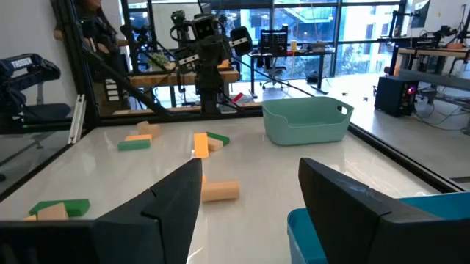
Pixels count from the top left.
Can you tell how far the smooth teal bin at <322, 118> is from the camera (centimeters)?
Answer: From the look of it, the smooth teal bin at <322, 118> is 65.4cm from the camera.
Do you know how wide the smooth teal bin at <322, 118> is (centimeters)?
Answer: The smooth teal bin at <322, 118> measures 19.1cm across.
